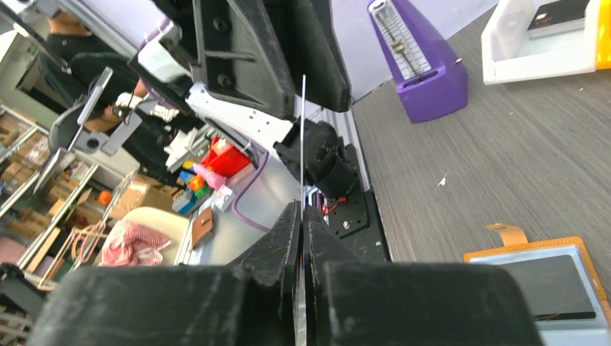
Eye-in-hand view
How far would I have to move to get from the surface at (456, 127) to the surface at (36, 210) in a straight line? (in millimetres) 4212
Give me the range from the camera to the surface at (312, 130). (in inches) 18.3
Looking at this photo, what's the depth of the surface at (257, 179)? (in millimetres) 808
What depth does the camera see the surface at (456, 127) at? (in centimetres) 46.7
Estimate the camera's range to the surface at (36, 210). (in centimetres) 332.1
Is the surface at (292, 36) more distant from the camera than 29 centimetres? No.
